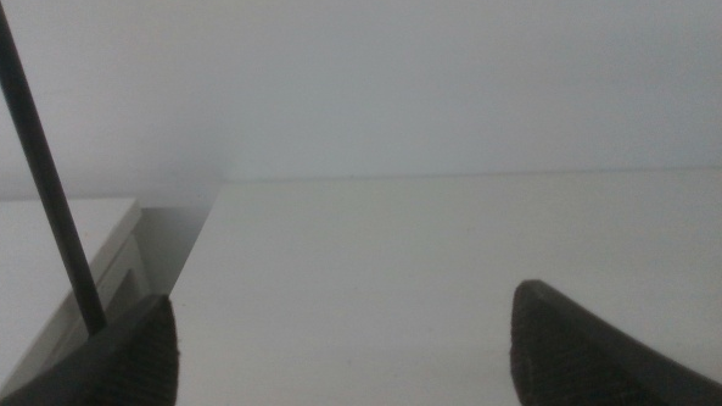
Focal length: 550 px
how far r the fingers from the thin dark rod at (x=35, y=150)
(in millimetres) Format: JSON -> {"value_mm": 381}
